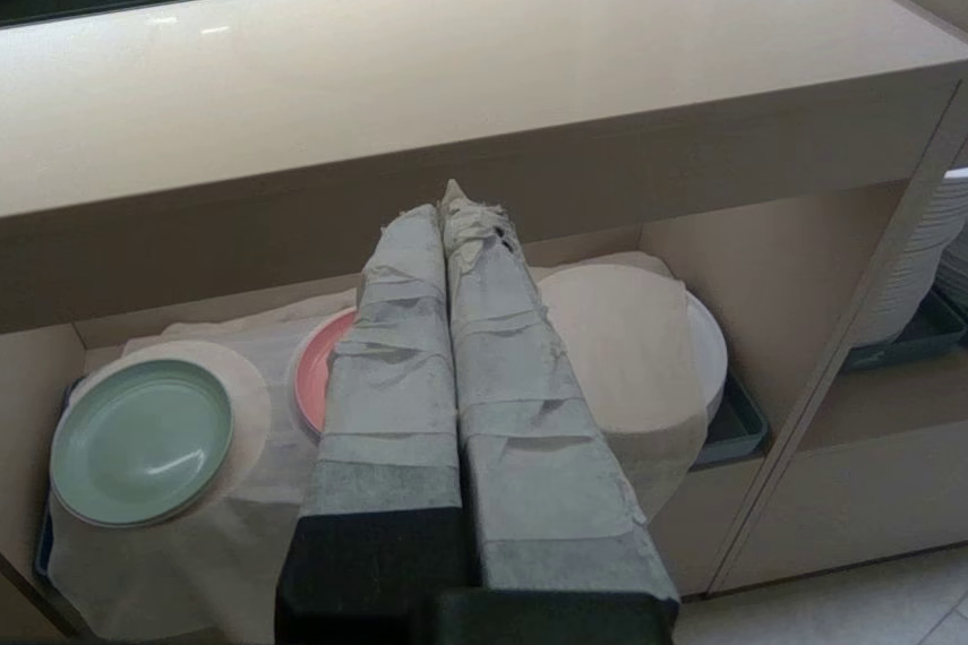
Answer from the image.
Does the width of the mint-green plate @ (x=145, y=428) exceed 6 inches? Yes or no? yes
What distance is the mint-green plate @ (x=145, y=428) from the camera at? 30.2 inches
